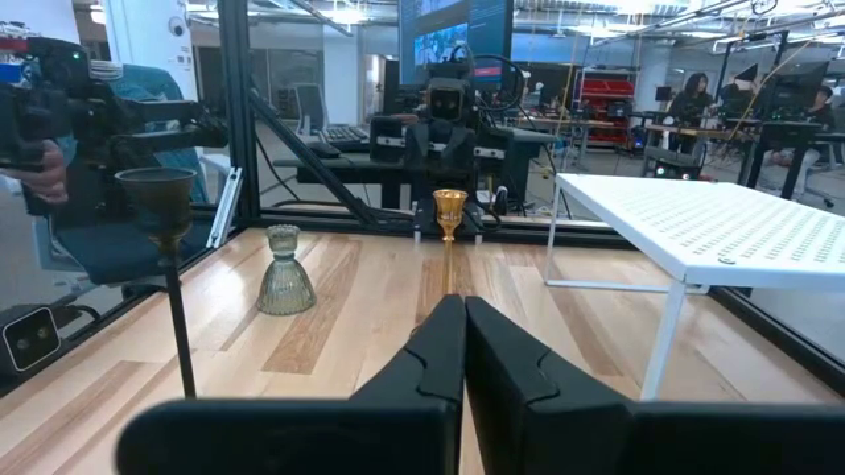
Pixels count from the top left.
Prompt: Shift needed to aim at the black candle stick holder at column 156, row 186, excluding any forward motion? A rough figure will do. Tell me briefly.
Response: You'd go 13 cm left and 1 cm up.

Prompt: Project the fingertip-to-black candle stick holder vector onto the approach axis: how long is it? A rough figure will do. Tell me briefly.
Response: Approximately 8 cm.

